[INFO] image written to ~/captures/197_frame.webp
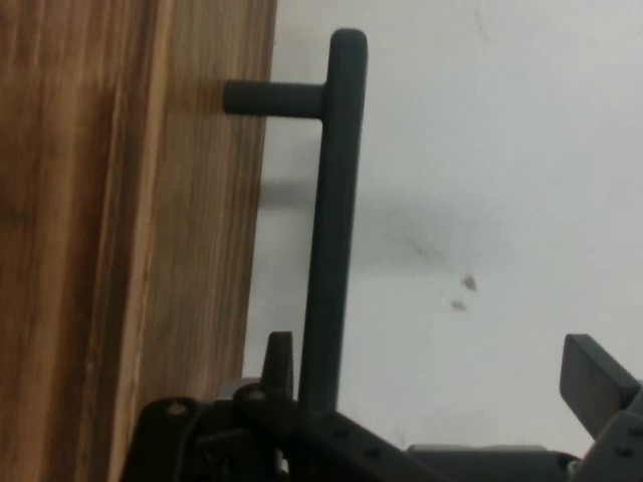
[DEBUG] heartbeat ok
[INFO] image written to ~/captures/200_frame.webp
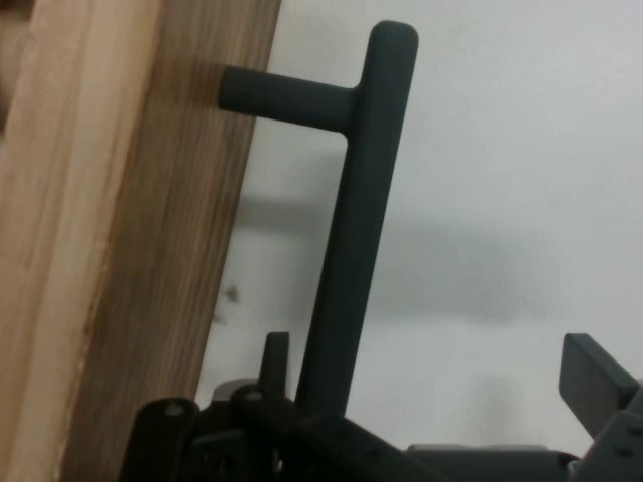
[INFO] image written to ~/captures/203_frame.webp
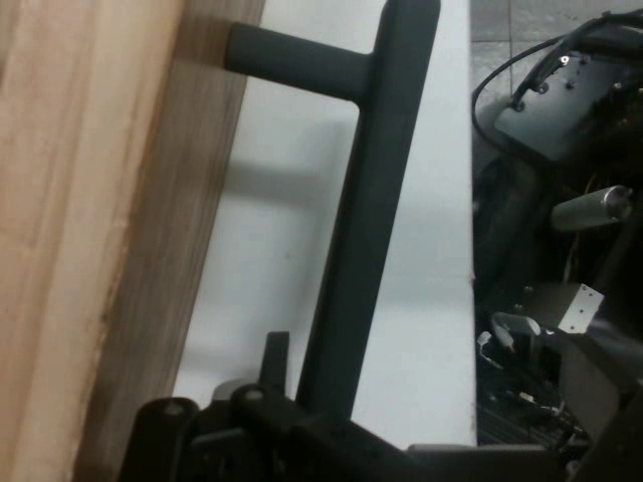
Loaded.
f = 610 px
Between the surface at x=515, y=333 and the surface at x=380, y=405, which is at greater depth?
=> the surface at x=515, y=333
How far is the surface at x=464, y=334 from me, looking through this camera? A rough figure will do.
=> 25 cm
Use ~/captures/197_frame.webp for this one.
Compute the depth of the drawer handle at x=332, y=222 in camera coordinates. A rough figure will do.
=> 22 cm
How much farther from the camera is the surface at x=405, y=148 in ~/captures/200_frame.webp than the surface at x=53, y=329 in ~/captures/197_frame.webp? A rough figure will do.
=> 8 cm
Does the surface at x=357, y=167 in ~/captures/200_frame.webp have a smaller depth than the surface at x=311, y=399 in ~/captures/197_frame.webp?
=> yep
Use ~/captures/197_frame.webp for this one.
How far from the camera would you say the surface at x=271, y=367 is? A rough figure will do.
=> 15 cm
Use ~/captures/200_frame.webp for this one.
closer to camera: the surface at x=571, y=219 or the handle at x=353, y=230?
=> the handle at x=353, y=230
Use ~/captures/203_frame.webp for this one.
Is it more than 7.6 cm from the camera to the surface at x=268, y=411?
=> yep
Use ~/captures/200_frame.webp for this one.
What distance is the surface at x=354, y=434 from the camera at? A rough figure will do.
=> 11 cm
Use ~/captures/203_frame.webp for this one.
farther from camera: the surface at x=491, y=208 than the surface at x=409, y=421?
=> yep
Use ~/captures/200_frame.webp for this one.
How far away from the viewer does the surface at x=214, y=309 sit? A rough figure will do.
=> 25 cm
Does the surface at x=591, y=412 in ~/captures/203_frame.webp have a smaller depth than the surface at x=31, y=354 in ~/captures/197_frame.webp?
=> yep
